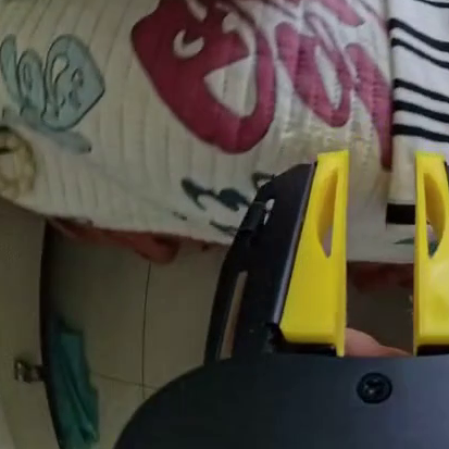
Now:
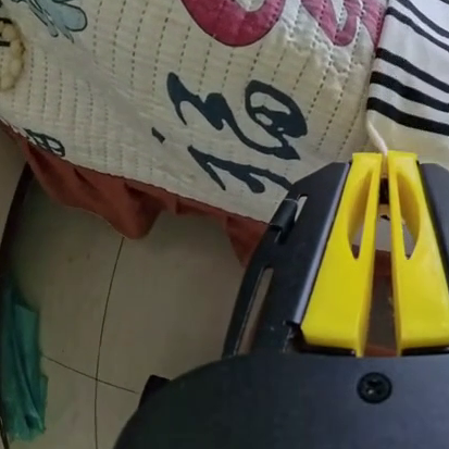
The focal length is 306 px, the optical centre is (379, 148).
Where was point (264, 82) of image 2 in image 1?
[268, 171]
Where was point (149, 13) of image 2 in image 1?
[148, 133]
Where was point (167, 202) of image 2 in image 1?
[193, 243]
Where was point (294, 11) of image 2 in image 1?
[287, 102]
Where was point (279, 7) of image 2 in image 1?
[272, 103]
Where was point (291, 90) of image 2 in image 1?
hidden
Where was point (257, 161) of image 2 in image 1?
hidden
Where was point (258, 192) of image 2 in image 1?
hidden
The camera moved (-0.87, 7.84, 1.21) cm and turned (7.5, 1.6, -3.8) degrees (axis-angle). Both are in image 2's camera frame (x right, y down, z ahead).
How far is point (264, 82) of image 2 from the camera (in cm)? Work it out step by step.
In image 1: (268, 171)
Lens distortion: too large to triangulate
Depth by eye ≈ 17.9 cm
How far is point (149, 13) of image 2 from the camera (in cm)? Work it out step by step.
In image 1: (148, 133)
Lens distortion: too large to triangulate
Depth by eye ≈ 13.5 cm
